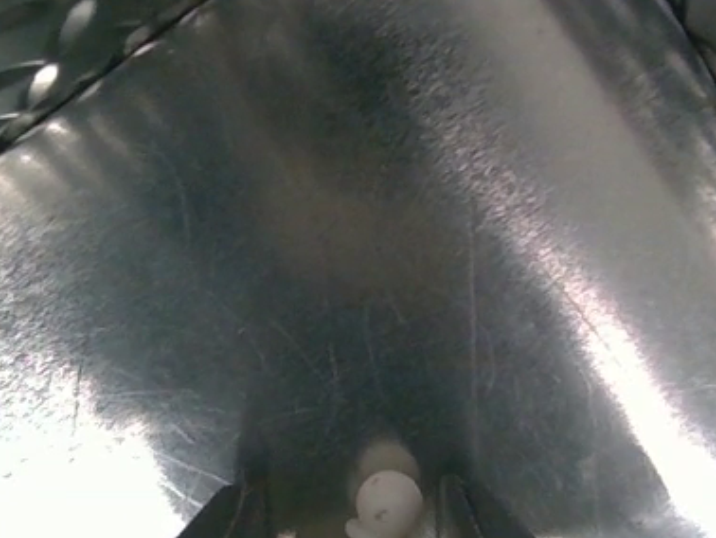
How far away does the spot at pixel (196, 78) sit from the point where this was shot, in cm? 8.7
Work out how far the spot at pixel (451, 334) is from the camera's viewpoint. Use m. 0.093
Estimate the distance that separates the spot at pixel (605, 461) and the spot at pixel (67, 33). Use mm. 80
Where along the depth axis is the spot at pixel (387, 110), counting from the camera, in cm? 8.8
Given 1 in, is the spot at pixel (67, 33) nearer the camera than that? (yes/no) no
